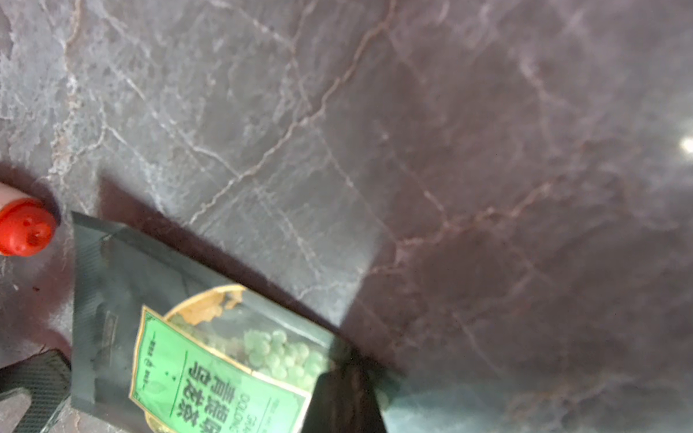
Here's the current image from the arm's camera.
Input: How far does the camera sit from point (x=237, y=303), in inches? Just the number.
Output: 3.9
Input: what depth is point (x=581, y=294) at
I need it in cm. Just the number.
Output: 7.0
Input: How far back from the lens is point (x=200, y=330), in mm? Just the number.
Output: 106
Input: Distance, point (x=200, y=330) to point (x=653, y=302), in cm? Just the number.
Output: 9.9
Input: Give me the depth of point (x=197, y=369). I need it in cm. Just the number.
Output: 11.1
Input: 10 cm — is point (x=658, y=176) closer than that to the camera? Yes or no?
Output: yes
